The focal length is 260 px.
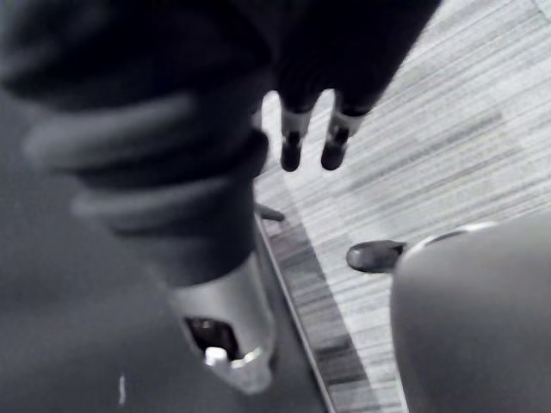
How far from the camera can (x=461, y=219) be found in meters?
0.534

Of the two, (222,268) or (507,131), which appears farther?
(507,131)

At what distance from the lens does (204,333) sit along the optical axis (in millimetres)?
81

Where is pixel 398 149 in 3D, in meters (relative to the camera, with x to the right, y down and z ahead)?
(0.285, -0.146, 0.592)

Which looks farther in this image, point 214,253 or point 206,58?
point 214,253

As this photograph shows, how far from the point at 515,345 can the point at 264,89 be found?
16.0cm

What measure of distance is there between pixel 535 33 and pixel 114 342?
2.710ft

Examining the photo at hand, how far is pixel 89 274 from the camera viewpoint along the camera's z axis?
7.25 inches

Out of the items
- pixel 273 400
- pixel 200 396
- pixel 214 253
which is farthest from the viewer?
pixel 273 400

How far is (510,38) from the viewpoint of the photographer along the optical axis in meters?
0.518

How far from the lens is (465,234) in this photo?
0.174m

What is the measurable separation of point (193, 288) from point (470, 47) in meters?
0.740

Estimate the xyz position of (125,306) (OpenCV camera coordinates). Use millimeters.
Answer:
(-108, 69, 196)

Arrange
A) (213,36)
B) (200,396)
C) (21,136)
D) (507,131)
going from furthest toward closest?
(507,131) → (200,396) → (21,136) → (213,36)

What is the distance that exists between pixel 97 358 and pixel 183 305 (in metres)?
0.138

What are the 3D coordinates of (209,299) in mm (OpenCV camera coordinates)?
(-17, 24, 75)

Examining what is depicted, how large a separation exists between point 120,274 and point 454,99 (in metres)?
0.673

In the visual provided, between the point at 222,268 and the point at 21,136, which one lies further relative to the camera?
the point at 21,136

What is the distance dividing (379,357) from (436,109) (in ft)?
1.791

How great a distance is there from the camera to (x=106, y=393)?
161 millimetres

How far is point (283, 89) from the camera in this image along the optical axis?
0.106m

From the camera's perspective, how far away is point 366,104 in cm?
12.2

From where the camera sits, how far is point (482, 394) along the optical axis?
0.381 ft
